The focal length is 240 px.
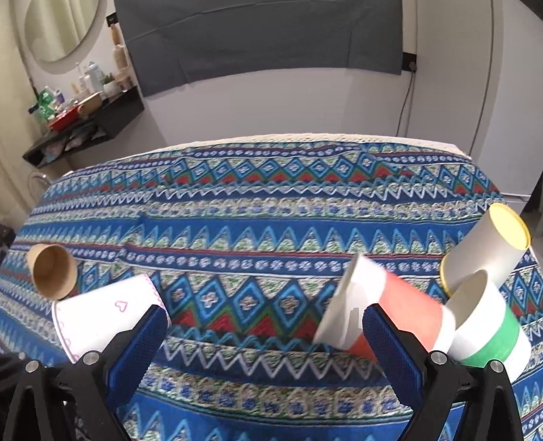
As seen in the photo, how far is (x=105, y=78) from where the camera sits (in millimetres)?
803

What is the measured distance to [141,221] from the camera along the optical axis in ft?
0.96

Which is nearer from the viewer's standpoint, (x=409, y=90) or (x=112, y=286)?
(x=112, y=286)

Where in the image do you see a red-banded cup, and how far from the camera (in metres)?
(393, 308), 0.127 metres

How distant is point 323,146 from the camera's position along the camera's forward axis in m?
0.38

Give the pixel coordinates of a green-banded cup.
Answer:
[492,327]

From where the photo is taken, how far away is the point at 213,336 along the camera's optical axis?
0.19 meters

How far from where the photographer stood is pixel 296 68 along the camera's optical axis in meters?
0.85

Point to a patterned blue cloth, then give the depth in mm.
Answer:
(262, 229), 270 mm

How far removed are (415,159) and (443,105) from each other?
615 mm

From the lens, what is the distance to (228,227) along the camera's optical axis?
27.7 cm

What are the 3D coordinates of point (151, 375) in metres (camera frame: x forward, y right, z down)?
(0.162, -0.105, 0.134)

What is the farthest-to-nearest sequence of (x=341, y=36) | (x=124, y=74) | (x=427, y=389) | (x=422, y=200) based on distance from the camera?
(x=124, y=74) > (x=341, y=36) > (x=422, y=200) > (x=427, y=389)

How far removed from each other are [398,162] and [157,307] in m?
0.37

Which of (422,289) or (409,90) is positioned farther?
(409,90)

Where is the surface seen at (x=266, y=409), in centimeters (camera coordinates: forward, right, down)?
(14.3, -0.2, 14.1)

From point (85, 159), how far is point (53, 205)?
108.1 cm

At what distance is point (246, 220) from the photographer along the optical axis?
0.925ft

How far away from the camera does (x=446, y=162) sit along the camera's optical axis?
0.32 m
